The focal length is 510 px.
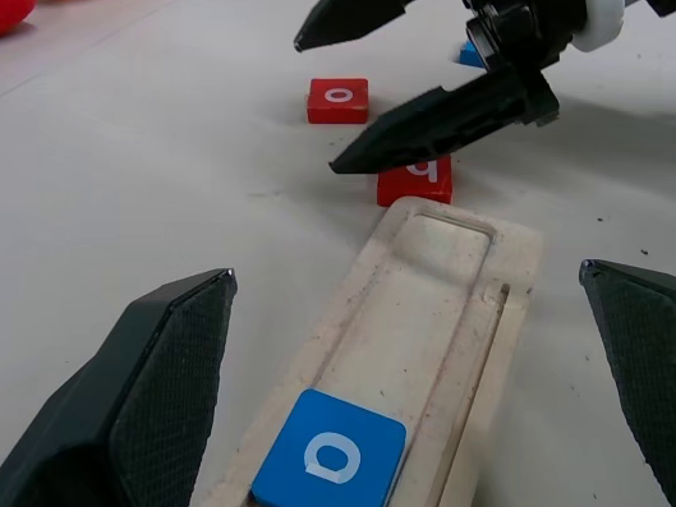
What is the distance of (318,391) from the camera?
0.445 ft

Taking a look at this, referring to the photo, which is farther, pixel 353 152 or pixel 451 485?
pixel 353 152

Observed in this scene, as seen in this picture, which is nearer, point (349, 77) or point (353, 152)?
point (353, 152)

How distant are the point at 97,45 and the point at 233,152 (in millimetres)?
171

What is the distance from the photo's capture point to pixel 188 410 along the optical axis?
3.09 inches

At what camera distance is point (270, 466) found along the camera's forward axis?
12.2 centimetres

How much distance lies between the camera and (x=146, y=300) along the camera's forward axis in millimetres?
81

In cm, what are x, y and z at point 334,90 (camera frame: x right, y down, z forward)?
(-0.2, -8.4, 25.8)

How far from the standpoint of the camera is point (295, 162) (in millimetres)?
230

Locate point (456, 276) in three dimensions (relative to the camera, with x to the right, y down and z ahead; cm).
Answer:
(4.2, 0.8, 17.4)

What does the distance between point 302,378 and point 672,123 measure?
228 mm

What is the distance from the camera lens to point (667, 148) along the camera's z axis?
0.745ft

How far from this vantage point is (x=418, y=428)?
0.133m

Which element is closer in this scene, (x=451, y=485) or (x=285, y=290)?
(x=451, y=485)

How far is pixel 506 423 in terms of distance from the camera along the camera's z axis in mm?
136

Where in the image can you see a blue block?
(467,52)

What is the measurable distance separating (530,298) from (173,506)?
5.26 inches

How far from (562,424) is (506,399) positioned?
1.6 cm
